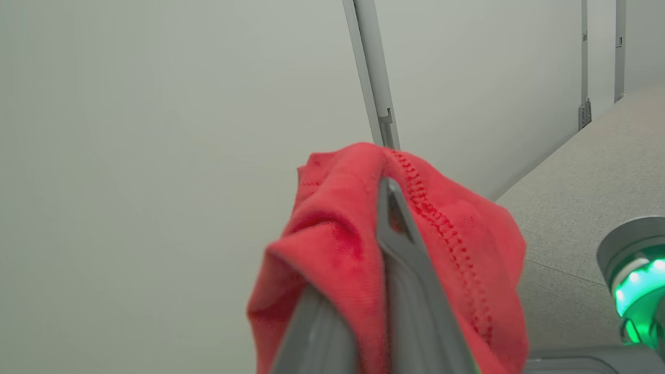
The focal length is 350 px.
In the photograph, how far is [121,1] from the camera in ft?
1.476

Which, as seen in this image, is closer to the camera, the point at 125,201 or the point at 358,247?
the point at 358,247

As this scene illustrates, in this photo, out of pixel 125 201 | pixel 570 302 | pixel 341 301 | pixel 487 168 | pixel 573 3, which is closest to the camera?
pixel 341 301

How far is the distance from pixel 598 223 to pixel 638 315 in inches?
16.10

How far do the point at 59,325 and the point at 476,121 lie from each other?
3.113ft

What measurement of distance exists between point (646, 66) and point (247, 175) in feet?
4.917

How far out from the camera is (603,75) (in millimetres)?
1298

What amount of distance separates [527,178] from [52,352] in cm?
78.3

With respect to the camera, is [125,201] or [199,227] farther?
[199,227]

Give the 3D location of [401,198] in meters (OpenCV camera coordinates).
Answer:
(0.018, 0.003, 0.090)

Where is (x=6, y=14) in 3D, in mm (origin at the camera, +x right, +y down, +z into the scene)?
(-353, -186, 396)

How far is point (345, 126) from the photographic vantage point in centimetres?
68.0

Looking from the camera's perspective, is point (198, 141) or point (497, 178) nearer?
point (198, 141)

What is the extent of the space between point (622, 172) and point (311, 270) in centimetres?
65.9

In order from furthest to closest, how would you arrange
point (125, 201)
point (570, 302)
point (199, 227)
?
point (199, 227) > point (125, 201) > point (570, 302)

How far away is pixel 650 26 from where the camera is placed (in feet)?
3.507

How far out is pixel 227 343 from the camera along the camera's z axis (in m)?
0.627

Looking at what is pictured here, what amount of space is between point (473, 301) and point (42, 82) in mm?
523

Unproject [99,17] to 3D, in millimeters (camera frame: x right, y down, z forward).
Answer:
(-281, -206, 442)

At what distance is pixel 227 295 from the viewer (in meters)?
0.613

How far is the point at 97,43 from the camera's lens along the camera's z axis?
0.447 m

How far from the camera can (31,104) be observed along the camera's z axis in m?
0.427

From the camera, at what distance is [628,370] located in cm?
9.3
